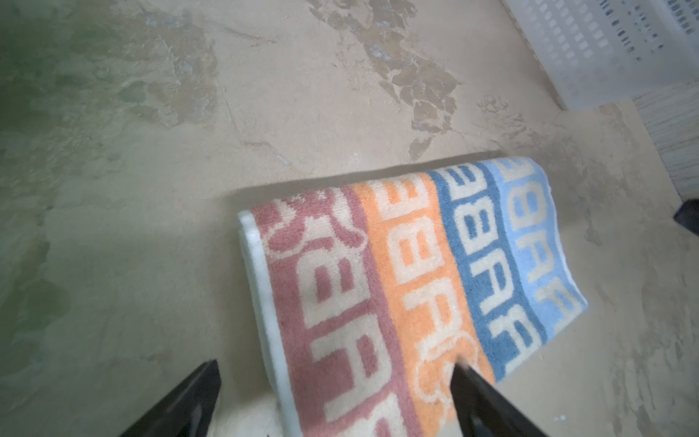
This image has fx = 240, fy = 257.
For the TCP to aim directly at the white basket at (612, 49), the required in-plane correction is 298mm right and 114mm up.
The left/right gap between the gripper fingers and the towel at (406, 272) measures 47mm right.
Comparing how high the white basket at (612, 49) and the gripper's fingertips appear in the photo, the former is higher.
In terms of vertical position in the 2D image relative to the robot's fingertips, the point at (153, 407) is further down.
